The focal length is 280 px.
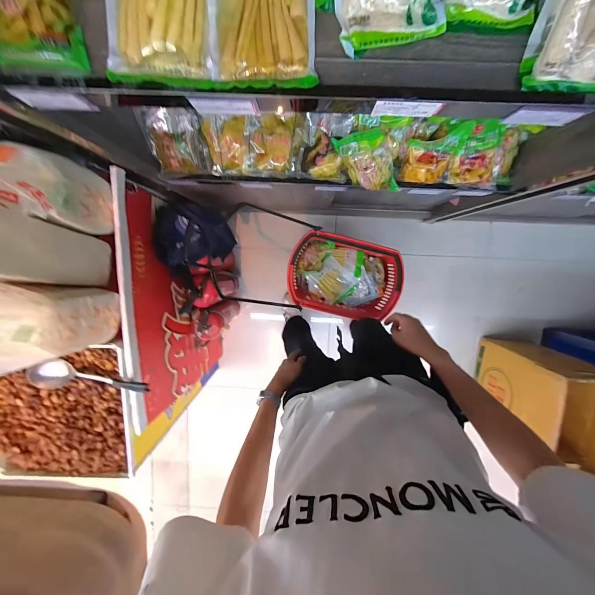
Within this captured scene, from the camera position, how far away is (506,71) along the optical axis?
0.383 meters

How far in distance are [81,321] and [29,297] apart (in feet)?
0.368

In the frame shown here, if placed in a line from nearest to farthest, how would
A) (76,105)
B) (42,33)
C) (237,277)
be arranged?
(42,33)
(76,105)
(237,277)

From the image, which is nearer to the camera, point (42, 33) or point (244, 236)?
point (42, 33)

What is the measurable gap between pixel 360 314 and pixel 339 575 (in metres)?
1.050

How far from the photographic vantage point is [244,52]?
0.375m

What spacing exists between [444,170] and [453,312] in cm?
127.0

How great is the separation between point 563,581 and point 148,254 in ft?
3.356

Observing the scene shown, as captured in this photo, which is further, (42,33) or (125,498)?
(125,498)

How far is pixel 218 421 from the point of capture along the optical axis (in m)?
1.830

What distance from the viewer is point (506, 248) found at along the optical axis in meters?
1.540

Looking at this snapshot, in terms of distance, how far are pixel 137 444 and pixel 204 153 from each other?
88.4 cm

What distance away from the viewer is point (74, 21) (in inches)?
14.96

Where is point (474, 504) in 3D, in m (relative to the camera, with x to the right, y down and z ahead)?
(0.169, 0.197, 0.263)

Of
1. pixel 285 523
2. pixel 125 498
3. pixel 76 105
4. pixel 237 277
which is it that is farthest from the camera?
pixel 125 498

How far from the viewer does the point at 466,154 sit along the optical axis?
0.774 meters

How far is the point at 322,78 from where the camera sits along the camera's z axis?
0.390m

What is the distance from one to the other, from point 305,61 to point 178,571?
2.136 ft

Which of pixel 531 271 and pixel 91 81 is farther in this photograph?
pixel 531 271

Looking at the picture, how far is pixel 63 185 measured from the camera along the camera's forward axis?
527 mm

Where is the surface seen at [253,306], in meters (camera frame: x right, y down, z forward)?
(-0.261, 0.053, 1.629)

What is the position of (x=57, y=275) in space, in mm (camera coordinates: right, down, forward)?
(-495, -46, 567)

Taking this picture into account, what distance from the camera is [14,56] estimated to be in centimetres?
39.1
